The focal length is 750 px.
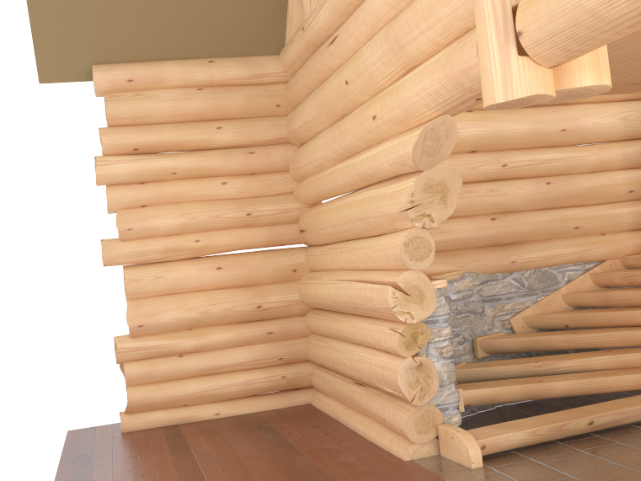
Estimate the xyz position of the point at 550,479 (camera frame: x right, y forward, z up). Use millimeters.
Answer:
(1700, 5565, -1771)

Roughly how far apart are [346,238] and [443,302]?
170 cm

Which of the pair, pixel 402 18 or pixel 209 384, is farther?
pixel 209 384

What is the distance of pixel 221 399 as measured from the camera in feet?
29.8

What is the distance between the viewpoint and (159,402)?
8.82 m

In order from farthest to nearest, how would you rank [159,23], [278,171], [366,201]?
1. [278,171]
2. [159,23]
3. [366,201]

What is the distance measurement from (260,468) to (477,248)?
333cm

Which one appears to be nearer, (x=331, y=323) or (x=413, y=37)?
(x=413, y=37)

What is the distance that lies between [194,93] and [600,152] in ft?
15.6

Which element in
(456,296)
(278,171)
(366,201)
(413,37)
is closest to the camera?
(413,37)

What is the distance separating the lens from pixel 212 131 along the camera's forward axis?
357 inches

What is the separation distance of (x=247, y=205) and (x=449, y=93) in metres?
4.45

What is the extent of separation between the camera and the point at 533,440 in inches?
249

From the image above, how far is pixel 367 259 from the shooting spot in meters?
7.22

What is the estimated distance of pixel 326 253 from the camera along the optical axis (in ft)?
28.1

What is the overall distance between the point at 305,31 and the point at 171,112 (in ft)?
6.37

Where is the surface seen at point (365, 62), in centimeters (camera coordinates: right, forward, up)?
(39, 645, 152)

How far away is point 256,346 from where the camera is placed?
9.23 meters

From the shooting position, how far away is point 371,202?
688cm

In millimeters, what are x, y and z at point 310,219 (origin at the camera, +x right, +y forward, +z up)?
(-120, 8769, 246)

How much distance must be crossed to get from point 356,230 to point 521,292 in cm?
211

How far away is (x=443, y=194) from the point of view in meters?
6.19

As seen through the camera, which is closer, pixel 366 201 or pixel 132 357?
pixel 366 201
